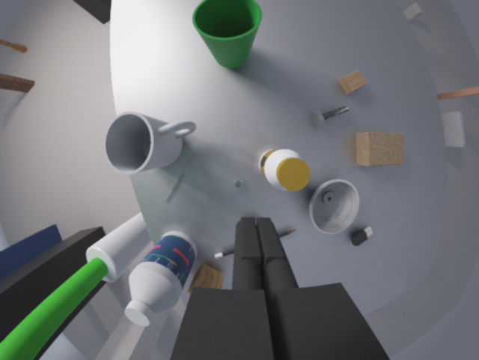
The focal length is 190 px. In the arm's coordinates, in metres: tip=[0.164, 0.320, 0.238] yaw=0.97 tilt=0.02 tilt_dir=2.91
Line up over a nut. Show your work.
Nut: pixel (238, 187)
Spot straight below the gripper: (247, 183)
Gap right in the picture ≈ -0.013 m
Gap up in the picture ≈ -0.004 m
Picture right, in the arm's axes = (cos(yaw), sin(yaw)) = (cos(0.97), sin(0.97)) = (0.565, 0.825)
Picture up, in the arm's axes = (-sin(yaw), cos(yaw)) = (-0.825, 0.565)
Move = gap right × picture right + gap up × picture up = -0.013 × (0.565, 0.825) + (-0.004) × (-0.825, 0.565) = (-0.004, -0.013) m
New position = tip + move = (0.164, 0.320) + (-0.004, -0.013) = (0.160, 0.307) m
Length of the move = √((-0.004)² + (-0.013)²) = 0.014 m
Lined up to begin with (within 0.02 m)? 0.014 < 0.02, so yes
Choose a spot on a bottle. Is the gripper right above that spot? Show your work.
Bottle: pixel (287, 170)
Spot straight below the gripper: (247, 183)
Gap right in the picture ≈ 0.031 m
Gap up in the picture ≈ 0.034 m
Picture right, in the arm's axes = (cos(yaw), sin(yaw)) = (cos(0.97), sin(0.97)) = (0.565, 0.825)
Picture up, in the arm's axes = (-sin(yaw), cos(yaw)) = (-0.825, 0.565)
Move = gap right × picture right + gap up × picture up = 0.031 × (0.565, 0.825) + 0.034 × (-0.825, 0.565) = (-0.011, 0.045) m
New position = tip + move = (0.164, 0.320) + (-0.011, 0.045) = (0.153, 0.365) m
Length of the move = √((-0.011)² + 0.045²) = 0.046 m
Lined up (within 0.02 m)? 0.046 ≥ 0.02, so no
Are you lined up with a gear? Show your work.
Gear: pixel (325, 198)
Spot straight below the gripper: (247, 183)
Gap right in the picture ≈ 0.123 m
Gap up in the picture ≈ -0.017 m
Picture right, in the arm's axes = (cos(yaw), sin(yaw)) = (cos(0.97), sin(0.97)) = (0.565, 0.825)
Picture up, in the arm's axes = (-sin(yaw), cos(yaw)) = (-0.825, 0.565)
Move = gap right × picture right + gap up × picture up = 0.123 × (0.565, 0.825) + (-0.017) × (-0.825, 0.565) = (0.084, 0.092) m
New position = tip + move = (0.164, 0.320) + (0.084, 0.092) = (0.248, 0.412) m
Length of the move = √(0.084² + 0.092²) = 0.125 m
Lined up (within 0.02 m)? 0.125 ≥ 0.02, so no
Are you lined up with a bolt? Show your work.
Bolt: pixel (320, 118)
Spot straight below the gripper: (247, 183)
Gap right in the picture ≈ 0.101 m
Gap up in the picture ≈ 0.101 m
Picture right, in the arm's axes = (cos(yaw), sin(yaw)) = (cos(0.97), sin(0.97)) = (0.565, 0.825)
Picture up, in the arm's axes = (-sin(yaw), cos(yaw)) = (-0.825, 0.565)
Move = gap right × picture right + gap up × picture up = 0.101 × (0.565, 0.825) + 0.101 × (-0.825, 0.565) = (-0.026, 0.140) m
New position = tip + move = (0.164, 0.320) + (-0.026, 0.140) = (0.138, 0.460) m
Length of the move = √((-0.026)² + 0.140²) = 0.142 m
Lined up (within 0.02 m)? 0.142 ≥ 0.02, so no
